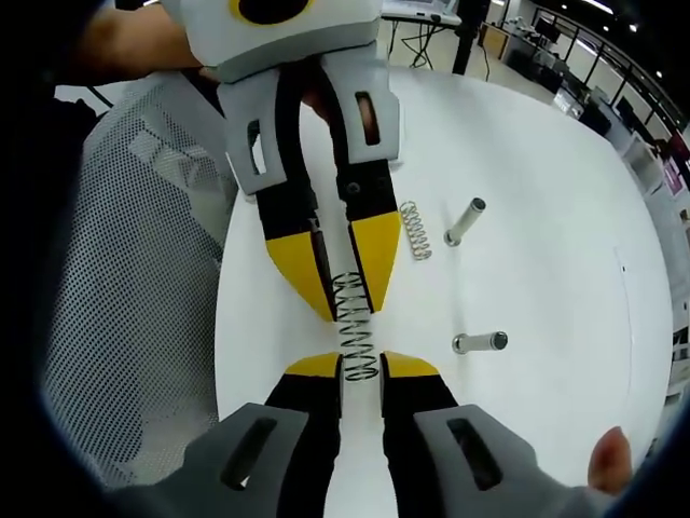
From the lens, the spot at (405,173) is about 227 millimeters away.
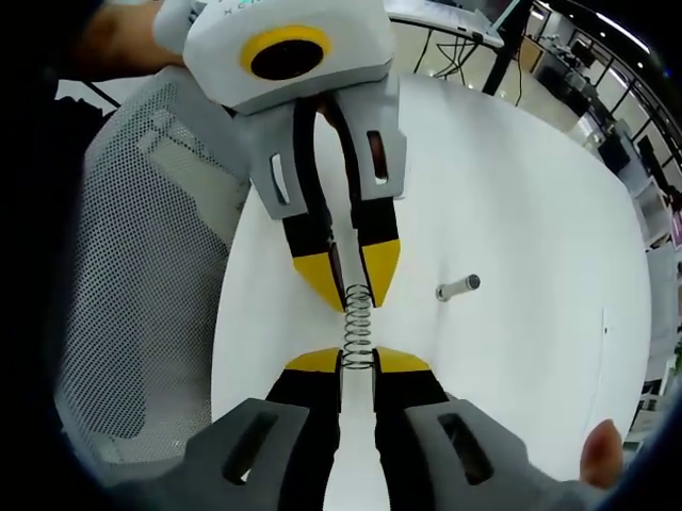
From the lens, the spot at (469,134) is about 277 millimeters away.
